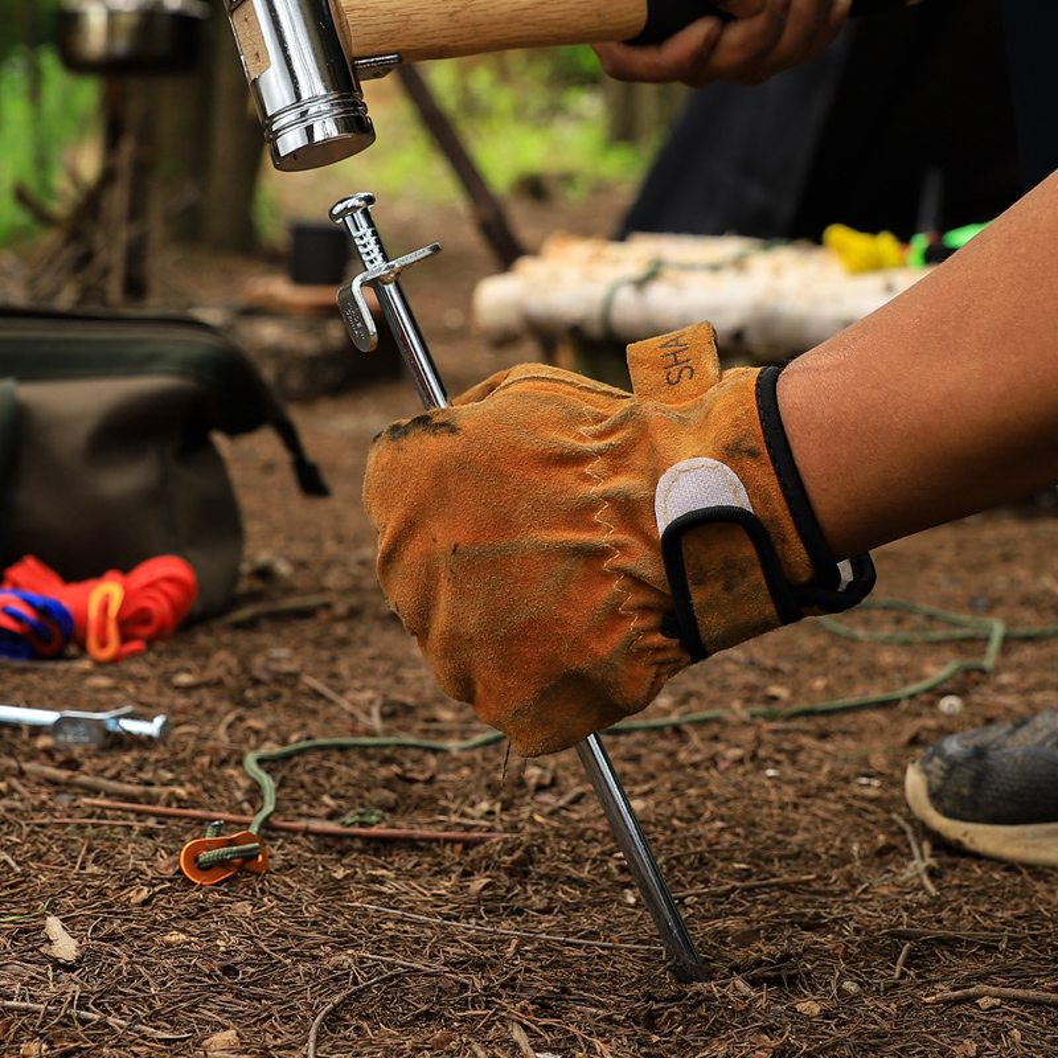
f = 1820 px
Do you know how wide the tan leather work glove at x=594, y=534 is, in inches? Leave out the unit. 4.6
How much length does the wood stick at x=287, y=825 have, in inches? Leave out the unit. 7.0
Measure the width of the birch log at x=684, y=292 from the image. In inches, please. Leave out the unit. 3.0
For this photo, is the tan leather work glove at x=594, y=534 or the birch log at x=684, y=292 closer to the camera? tan leather work glove
